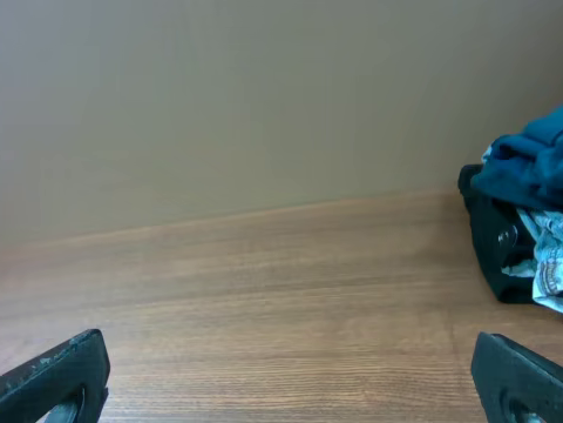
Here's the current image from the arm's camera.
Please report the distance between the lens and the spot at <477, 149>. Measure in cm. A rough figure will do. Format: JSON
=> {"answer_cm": 55}
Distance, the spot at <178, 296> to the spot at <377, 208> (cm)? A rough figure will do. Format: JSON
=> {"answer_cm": 31}
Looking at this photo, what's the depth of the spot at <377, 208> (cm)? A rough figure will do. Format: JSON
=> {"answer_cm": 57}
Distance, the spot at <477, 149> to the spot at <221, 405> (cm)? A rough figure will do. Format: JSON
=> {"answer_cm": 49}
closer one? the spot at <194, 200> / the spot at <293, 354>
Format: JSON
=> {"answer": "spot at <293, 354>"}
